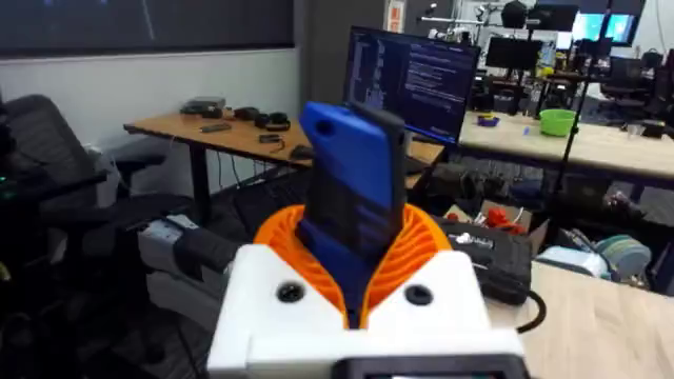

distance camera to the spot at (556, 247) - 0.93 m
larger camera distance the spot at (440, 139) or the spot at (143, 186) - the spot at (143, 186)
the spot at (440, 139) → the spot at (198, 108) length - 1.55 m
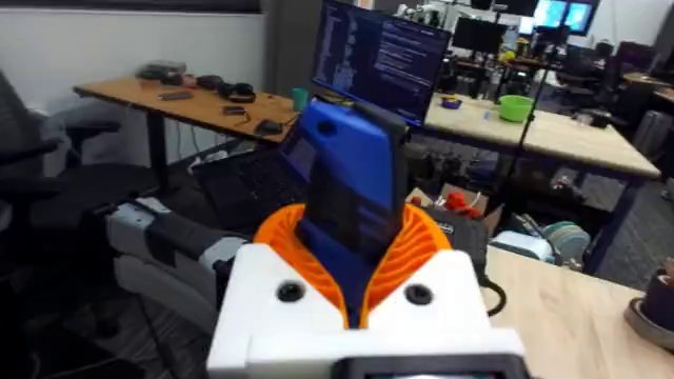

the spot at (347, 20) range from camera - 1.59 m
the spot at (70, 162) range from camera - 1.84 m
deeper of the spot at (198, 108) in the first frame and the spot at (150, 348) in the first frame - the spot at (198, 108) in the first frame
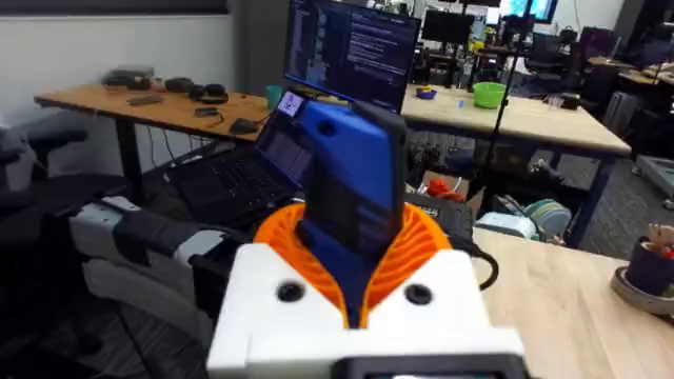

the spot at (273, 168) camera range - 1.06 m
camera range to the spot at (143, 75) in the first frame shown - 2.26 m
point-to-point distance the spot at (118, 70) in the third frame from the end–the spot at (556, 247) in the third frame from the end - 2.26 m
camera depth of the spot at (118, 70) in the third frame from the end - 2.13 m
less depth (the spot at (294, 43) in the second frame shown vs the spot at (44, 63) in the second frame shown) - the spot at (44, 63) in the second frame shown
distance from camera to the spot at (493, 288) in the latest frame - 0.69 m
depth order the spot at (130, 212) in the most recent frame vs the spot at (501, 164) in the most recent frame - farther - the spot at (501, 164) in the most recent frame
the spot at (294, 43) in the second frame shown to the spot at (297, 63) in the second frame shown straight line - 0.16 m
